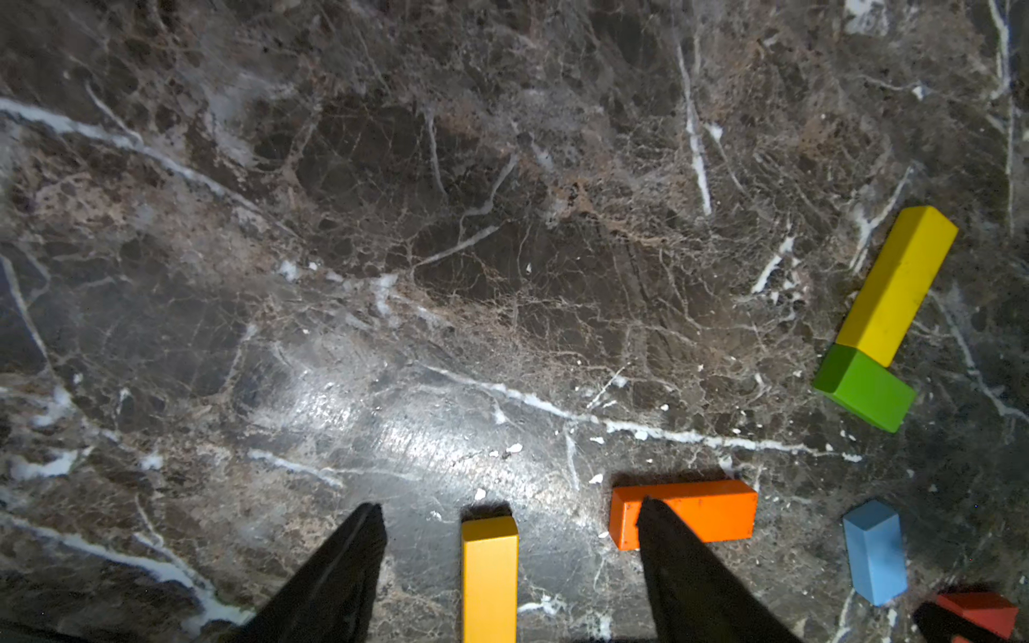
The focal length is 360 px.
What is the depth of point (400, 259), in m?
0.18
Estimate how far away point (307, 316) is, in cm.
17.2
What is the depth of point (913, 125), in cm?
22.2
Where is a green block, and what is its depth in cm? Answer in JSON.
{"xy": [859, 384], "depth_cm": 22.0}
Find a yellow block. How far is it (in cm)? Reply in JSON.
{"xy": [919, 239], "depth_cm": 21.6}
